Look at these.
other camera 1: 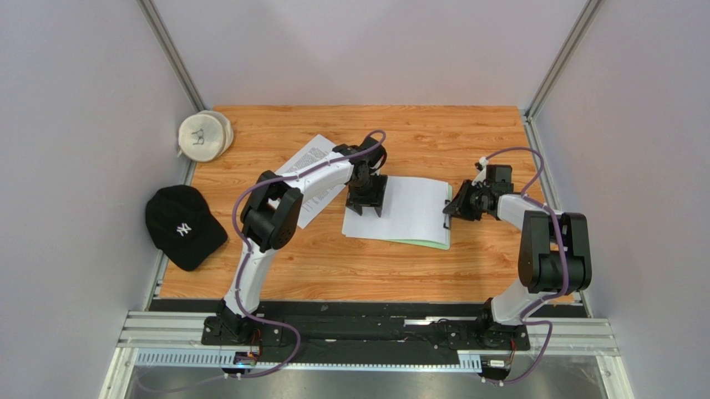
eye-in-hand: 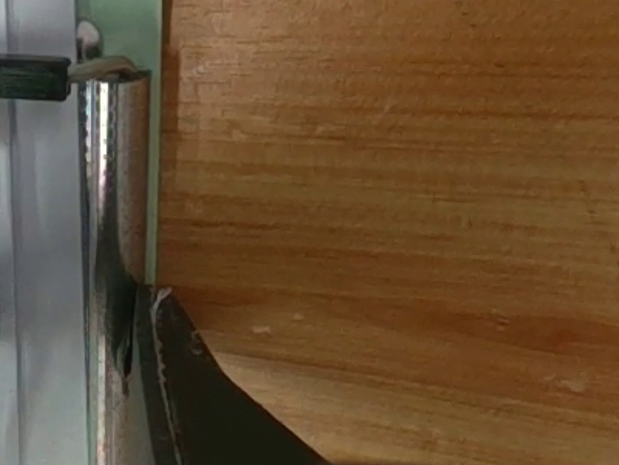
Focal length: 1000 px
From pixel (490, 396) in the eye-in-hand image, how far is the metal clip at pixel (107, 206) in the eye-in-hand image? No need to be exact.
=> Roughly 6 centimeters in a straight line.
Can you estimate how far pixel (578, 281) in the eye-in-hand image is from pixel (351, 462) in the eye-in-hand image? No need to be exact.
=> It comes to 4 centimeters.
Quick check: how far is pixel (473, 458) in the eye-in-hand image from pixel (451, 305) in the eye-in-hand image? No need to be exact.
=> Approximately 2 centimeters.
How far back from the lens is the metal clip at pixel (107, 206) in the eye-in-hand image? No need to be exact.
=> Maybe 14 centimeters.
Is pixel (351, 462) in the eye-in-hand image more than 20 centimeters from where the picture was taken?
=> no
